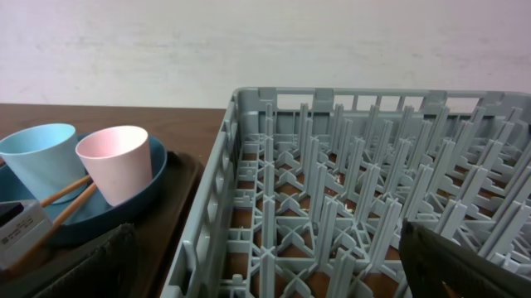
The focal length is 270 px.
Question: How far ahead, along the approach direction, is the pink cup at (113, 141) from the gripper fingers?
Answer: Still 9.1 in.

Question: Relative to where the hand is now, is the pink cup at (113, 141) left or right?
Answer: Looks like left.

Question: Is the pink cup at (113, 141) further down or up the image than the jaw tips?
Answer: In the image, the pink cup at (113, 141) appears further up.

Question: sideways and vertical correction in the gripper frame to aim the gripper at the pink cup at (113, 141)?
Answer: Go 7.4 in left and 2.4 in down.

